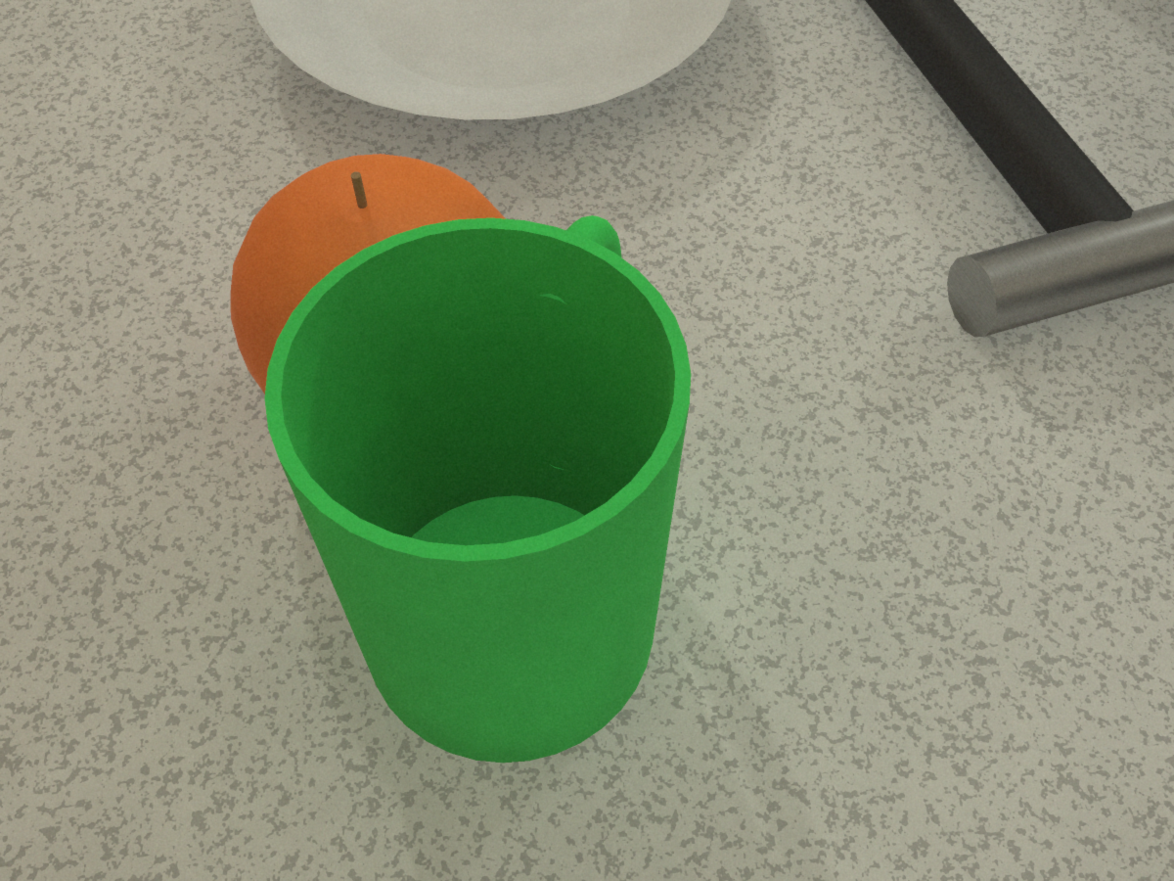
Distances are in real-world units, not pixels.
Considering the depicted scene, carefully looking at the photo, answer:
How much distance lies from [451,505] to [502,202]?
0.129 metres

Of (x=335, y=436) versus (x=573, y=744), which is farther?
(x=573, y=744)

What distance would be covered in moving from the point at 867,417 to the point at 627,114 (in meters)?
0.158

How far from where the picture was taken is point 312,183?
0.286 meters

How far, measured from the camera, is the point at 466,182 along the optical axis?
11.86 inches

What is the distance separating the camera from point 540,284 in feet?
0.777

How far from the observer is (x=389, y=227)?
27.5 cm

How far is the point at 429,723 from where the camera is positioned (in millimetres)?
265

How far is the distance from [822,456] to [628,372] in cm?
11.1

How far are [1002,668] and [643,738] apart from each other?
3.93 inches

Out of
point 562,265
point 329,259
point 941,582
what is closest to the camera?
point 562,265

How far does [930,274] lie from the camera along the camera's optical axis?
1.216ft

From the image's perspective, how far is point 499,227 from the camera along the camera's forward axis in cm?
22.5

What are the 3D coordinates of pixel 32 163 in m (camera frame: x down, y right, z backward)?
(-0.101, -0.203, -0.396)

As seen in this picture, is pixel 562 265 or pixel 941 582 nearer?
pixel 562 265

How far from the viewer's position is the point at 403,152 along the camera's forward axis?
1.317 ft

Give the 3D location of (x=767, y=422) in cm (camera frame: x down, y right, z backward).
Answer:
(-0.6, 5.6, -33.7)

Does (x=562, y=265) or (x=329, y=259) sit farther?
(x=329, y=259)

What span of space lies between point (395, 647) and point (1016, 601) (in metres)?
0.178

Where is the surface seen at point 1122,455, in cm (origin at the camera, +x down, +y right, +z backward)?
(0.5, 16.4, -33.1)

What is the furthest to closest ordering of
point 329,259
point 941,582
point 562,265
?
1. point 941,582
2. point 329,259
3. point 562,265

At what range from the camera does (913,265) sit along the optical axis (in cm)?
37.3

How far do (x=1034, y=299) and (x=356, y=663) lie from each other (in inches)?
9.15
